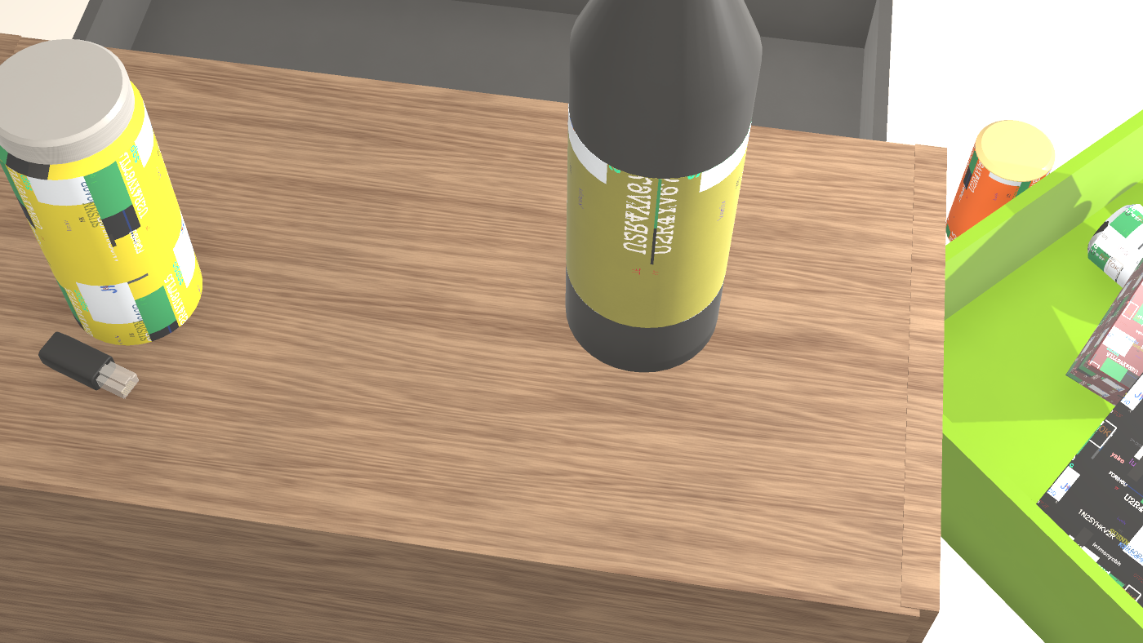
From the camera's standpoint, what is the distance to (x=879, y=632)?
0.68 m

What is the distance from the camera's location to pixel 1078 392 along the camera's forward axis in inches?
49.76

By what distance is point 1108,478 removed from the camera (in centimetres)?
114.8

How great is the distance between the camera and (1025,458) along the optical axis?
1.23 metres

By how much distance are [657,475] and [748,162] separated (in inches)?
7.64

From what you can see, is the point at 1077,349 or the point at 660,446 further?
the point at 1077,349

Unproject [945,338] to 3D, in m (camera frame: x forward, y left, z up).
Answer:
(1.292, -0.321, -0.014)

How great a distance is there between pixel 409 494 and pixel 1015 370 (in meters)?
0.74

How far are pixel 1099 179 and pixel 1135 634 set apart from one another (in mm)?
434

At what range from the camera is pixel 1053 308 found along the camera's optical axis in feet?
4.30

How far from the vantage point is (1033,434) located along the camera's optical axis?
124.1cm

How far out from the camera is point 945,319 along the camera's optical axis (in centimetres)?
130.2

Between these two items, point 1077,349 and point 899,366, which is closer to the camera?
point 899,366

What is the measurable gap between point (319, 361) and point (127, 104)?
0.17 meters

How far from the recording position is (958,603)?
3.814 ft

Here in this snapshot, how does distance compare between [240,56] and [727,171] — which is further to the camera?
[240,56]

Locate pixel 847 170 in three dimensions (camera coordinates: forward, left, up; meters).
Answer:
(0.800, -0.146, 0.080)

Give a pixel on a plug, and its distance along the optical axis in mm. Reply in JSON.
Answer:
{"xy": [86, 365], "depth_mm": 715}
